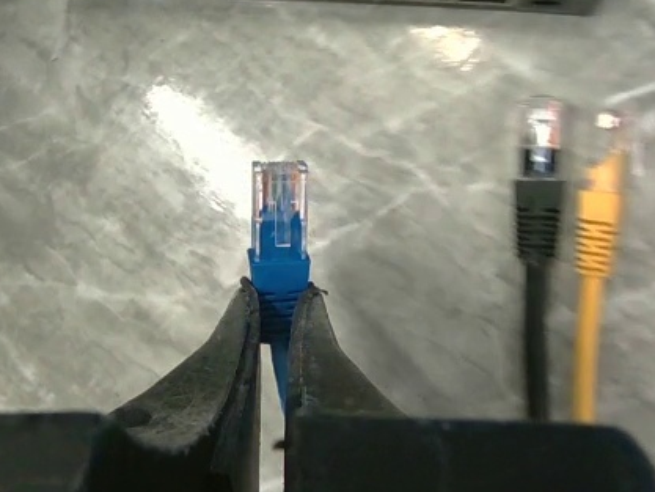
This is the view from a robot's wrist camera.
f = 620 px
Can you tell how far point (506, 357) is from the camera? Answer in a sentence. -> It's 18.4 centimeters away.
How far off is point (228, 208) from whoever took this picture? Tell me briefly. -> Looks like 19.4 centimeters.
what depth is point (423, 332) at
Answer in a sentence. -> It's 18.8 centimeters away.
